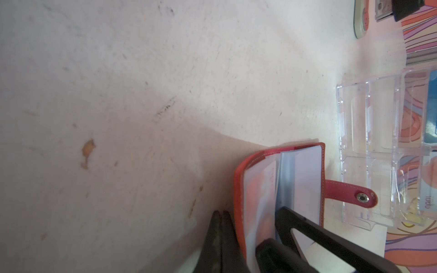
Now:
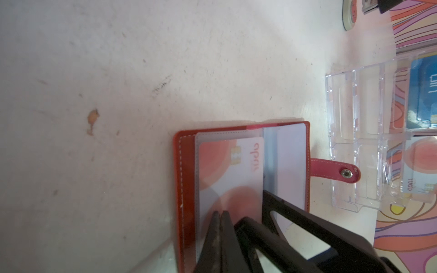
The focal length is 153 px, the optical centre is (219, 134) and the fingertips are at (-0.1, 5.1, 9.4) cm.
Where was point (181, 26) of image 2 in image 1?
[187, 44]
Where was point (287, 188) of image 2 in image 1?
[303, 207]
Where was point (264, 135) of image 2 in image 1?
[281, 159]
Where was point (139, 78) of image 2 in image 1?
[140, 102]
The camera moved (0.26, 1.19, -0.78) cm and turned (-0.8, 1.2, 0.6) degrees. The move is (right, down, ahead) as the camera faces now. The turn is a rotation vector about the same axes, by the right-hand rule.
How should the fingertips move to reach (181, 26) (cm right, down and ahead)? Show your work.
In image 1: (187, 44)
Lens distortion: small, but non-square pixels can throw off triangulation
Depth ≈ 8.6 cm
Right of the camera ≈ -2.2 cm
Down from the camera ≈ -5.6 cm
From the fingertips = (right, down, depth) - fingertips = (-2.2, -5.6, 8.6) - (-0.1, 5.1, 9.4) = (-2.1, -10.7, -0.8) cm
Between the fingers? no
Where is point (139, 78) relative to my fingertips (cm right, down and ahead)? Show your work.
In image 1: (140, 102)
Lens distortion: small
Without the rotation = (140, 102) rotated by (0.8, -1.2, -0.6) degrees = (135, 100)
Parallax in y = 100 - 78 = 22 px
Pixels from centre = 100 - 134 = -34 px
Depth = (focal length · move down - pixels from centre · move ahead) / parallax = (153 · 1.19 - (-34) · (-0.78)) / 22 = (182.07 - 26.52) / 22 = 155.55 / 22 = 7.1 cm
Right of the camera ≈ -3.8 cm
Down from the camera ≈ -2.4 cm
From the fingertips = (right, down, depth) - fingertips = (-3.8, -2.4, 7.1) - (-0.1, 5.1, 9.4) = (-3.7, -7.5, -2.3) cm
Between the fingers? no
